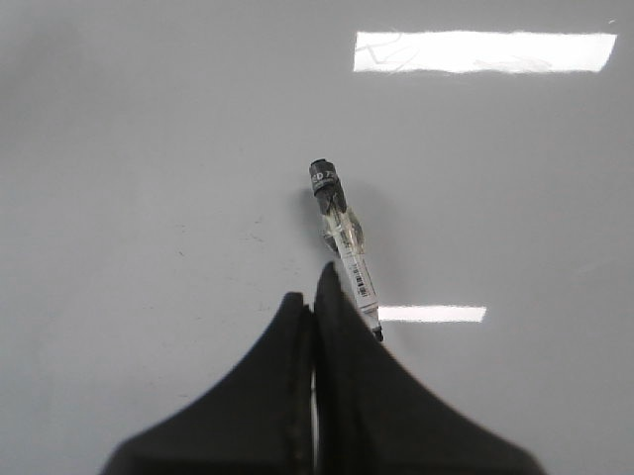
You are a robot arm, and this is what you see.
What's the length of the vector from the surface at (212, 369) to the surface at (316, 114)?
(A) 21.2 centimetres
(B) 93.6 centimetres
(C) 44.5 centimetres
A
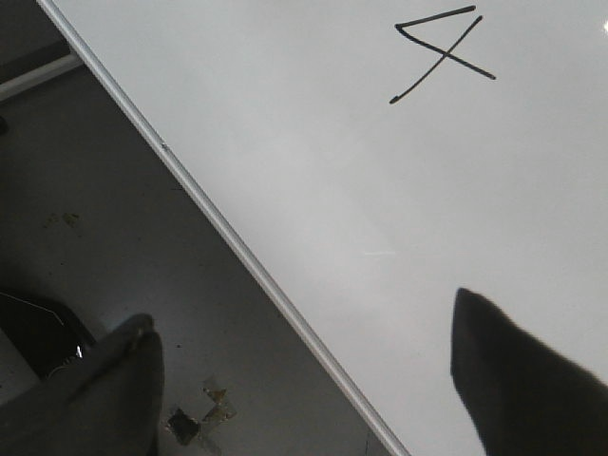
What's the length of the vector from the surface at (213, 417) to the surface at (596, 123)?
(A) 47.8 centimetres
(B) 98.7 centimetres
B
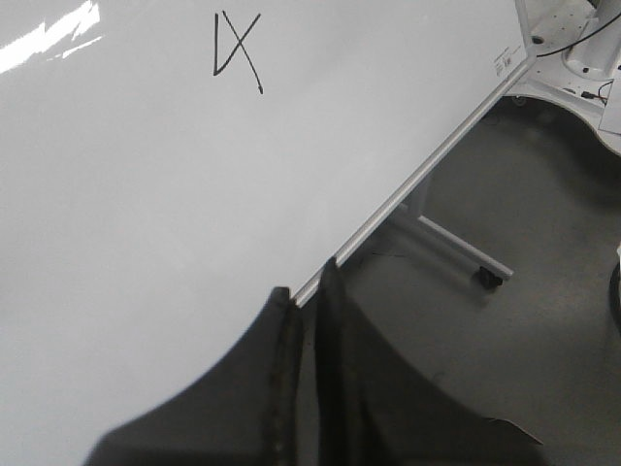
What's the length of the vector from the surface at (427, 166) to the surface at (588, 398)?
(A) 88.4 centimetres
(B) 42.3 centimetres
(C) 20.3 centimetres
A
